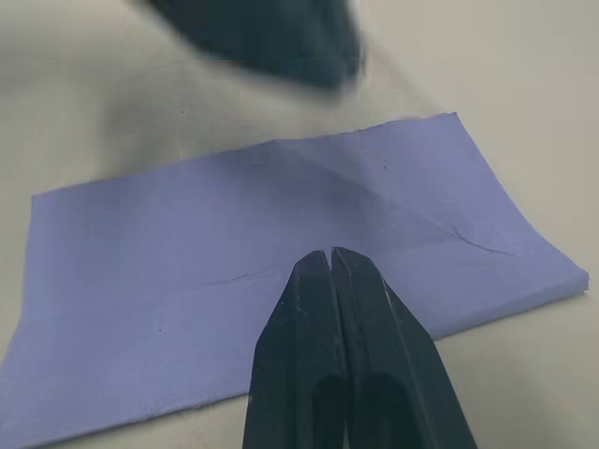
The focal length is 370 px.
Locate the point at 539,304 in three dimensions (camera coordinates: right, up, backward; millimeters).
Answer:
(64, -22, -97)

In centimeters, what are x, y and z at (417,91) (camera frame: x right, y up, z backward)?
(4.7, 5.2, -14.5)

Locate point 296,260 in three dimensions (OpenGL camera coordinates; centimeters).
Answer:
(-0.1, -1.1, -10.5)

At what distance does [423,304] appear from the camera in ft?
0.323

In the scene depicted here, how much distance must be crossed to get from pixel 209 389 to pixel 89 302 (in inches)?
1.74

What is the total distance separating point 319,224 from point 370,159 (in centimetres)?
3.1

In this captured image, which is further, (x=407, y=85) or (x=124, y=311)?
(x=407, y=85)

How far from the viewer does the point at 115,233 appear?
0.116 m

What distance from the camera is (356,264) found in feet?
0.258

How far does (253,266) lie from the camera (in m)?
0.104

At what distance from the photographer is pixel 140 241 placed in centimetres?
11.3

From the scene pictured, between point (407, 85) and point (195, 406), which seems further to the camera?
point (407, 85)

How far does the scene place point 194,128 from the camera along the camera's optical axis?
140 millimetres

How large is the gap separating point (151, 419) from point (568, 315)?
0.359 feet

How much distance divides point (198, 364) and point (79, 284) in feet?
0.150

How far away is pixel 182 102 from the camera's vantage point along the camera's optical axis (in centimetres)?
14.9

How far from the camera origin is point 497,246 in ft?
0.350

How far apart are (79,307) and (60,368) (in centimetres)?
1.7

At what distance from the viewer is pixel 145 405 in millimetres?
86

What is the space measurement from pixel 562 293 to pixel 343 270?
0.066 meters
